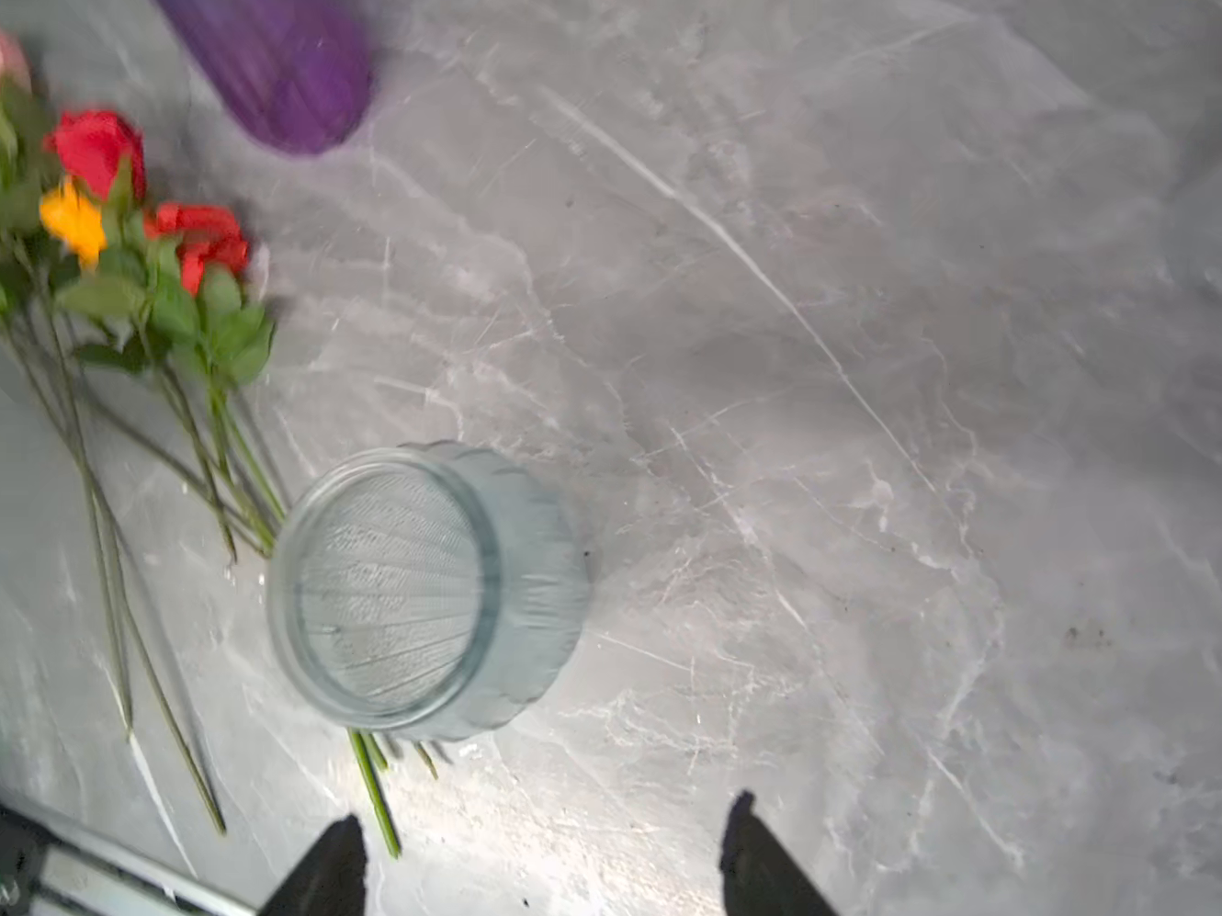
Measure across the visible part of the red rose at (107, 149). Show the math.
True size ≈ 4.6 cm
Opposite edges: (81, 180), (129, 125)
Size in the image = sqrt((129 - 81)^2 + (180 - 125)^2) = 73 px
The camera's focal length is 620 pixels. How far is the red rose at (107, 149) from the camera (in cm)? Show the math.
Depth = focal length * true size / size in the image = 620 * 4.6 / 73 = 39.1 cm
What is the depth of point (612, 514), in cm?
36.9
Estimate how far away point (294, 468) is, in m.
0.423
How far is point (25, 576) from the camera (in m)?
0.462
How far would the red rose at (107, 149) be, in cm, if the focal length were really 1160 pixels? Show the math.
Depth = focal length * true size / size in the image = 1160 * 4.6 / 73 = 73.1 cm
